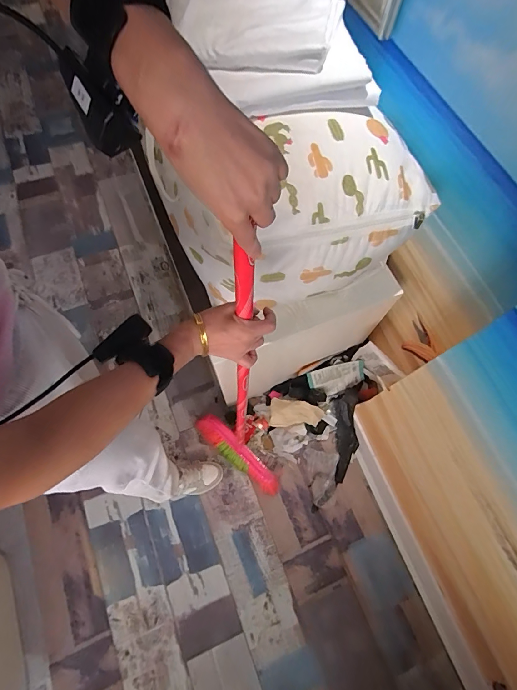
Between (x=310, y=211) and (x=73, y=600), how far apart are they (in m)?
1.184

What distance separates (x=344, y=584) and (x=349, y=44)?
129.5 cm

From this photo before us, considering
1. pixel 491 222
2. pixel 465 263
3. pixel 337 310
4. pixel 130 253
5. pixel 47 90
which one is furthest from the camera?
pixel 47 90

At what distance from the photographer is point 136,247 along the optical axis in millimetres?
1415

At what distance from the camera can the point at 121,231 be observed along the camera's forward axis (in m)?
1.438

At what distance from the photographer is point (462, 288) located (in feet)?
2.419

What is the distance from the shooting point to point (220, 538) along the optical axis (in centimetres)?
105.8

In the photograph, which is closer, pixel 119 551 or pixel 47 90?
pixel 119 551

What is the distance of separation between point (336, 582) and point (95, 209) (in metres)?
1.621

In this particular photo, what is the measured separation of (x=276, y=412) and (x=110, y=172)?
1255mm

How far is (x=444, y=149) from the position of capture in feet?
2.166

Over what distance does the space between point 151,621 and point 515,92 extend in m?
1.427

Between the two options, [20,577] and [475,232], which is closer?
[475,232]

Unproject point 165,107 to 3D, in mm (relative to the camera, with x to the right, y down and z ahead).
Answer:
(-57, -146, 216)

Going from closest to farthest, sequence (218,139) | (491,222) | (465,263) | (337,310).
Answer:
1. (218,139)
2. (491,222)
3. (465,263)
4. (337,310)

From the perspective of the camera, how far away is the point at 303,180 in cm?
57.0

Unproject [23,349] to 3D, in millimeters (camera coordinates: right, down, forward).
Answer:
(-257, 5, 385)

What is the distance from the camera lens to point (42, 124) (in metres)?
1.650

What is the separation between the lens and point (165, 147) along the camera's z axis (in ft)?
0.767

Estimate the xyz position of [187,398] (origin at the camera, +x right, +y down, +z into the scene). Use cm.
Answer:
(-24.4, 18.4, 121.3)

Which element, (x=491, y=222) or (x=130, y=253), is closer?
(x=491, y=222)

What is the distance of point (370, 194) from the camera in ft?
1.970

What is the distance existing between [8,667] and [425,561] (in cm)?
102.6
